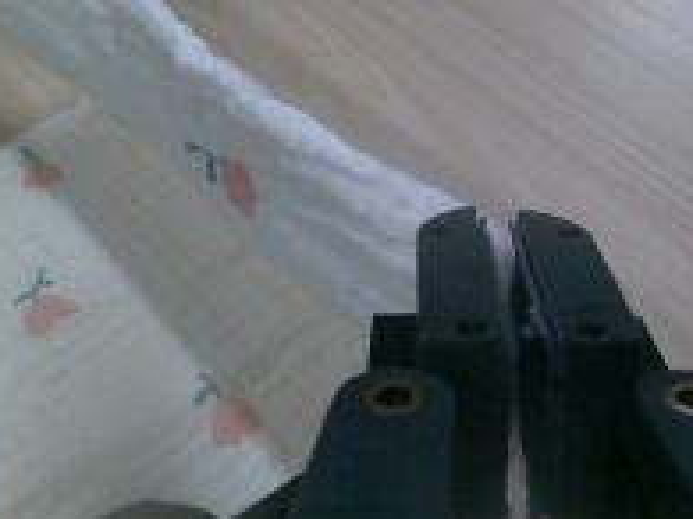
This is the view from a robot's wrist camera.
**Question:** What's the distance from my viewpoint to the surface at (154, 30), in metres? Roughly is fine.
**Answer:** About 0.20 metres

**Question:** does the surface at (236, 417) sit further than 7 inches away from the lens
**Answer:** Yes

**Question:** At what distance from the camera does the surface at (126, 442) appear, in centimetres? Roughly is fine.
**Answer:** About 23 centimetres

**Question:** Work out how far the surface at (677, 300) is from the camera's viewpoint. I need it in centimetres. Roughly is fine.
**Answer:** About 22 centimetres

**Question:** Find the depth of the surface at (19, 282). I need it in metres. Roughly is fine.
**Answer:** About 0.28 metres

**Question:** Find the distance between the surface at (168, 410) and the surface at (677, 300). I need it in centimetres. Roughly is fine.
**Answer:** About 15 centimetres

